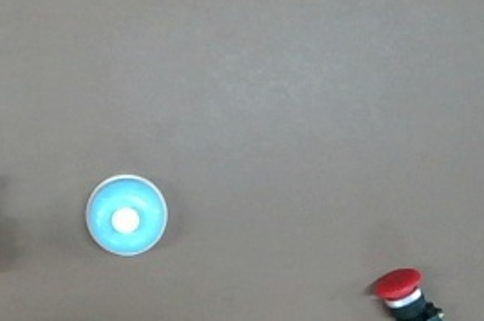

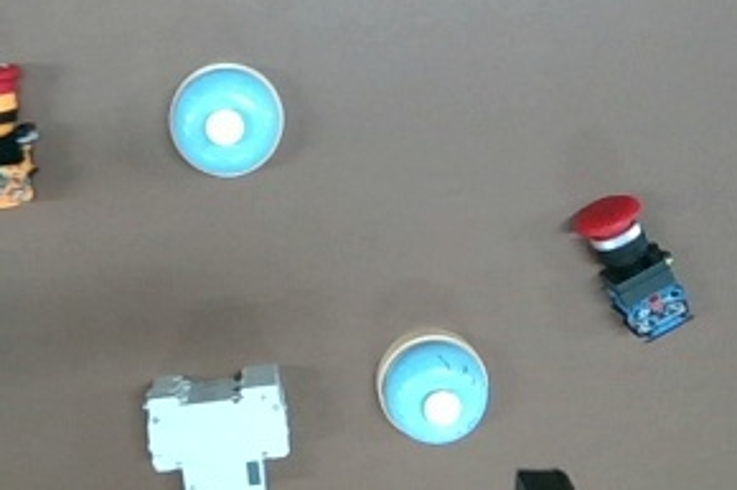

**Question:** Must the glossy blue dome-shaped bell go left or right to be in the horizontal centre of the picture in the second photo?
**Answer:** right

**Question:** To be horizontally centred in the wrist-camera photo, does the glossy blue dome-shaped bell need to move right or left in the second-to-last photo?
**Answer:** right

